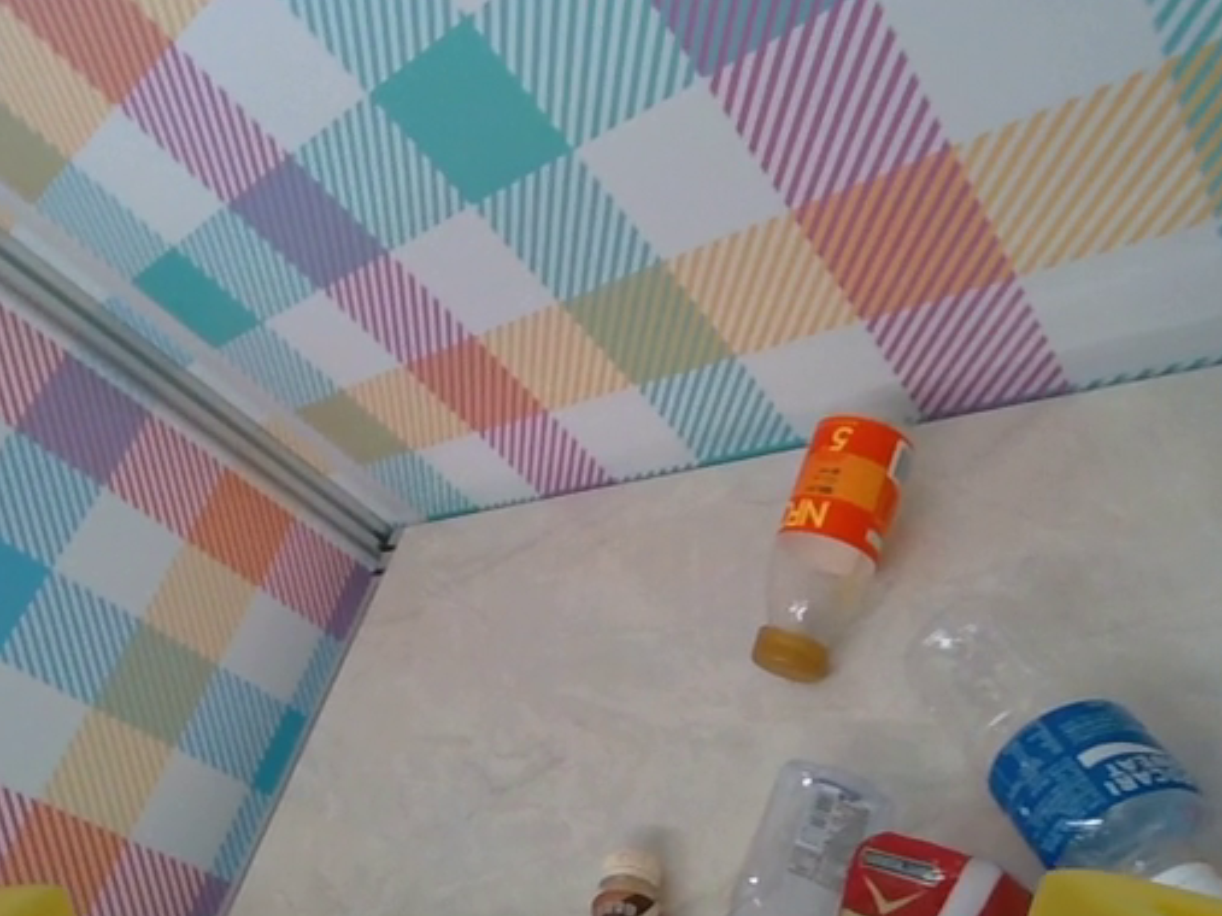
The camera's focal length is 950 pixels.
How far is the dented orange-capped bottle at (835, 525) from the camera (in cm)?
53.8
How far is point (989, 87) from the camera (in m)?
0.417
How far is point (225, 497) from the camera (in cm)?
92.6
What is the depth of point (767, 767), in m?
0.526
